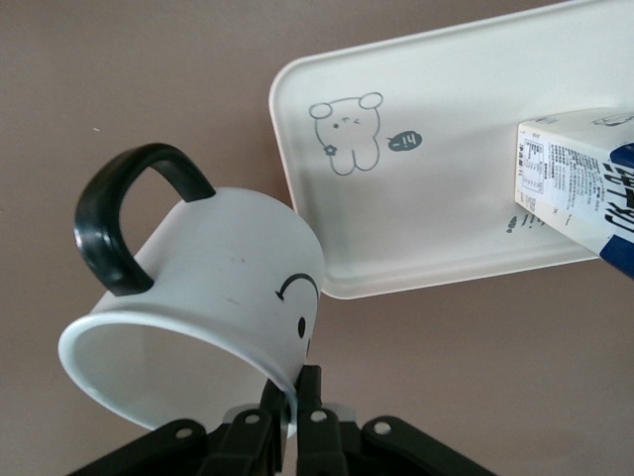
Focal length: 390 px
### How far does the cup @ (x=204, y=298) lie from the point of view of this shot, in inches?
That's 5.0 inches.

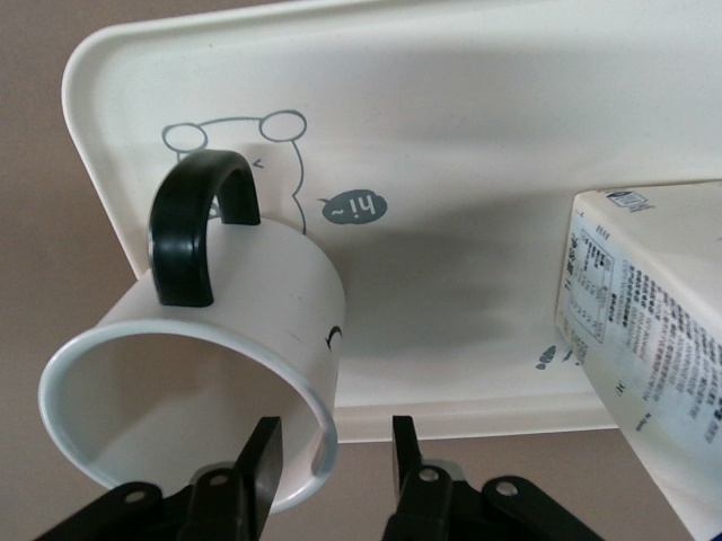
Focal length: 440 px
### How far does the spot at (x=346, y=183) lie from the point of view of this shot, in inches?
That's 7.3 inches.

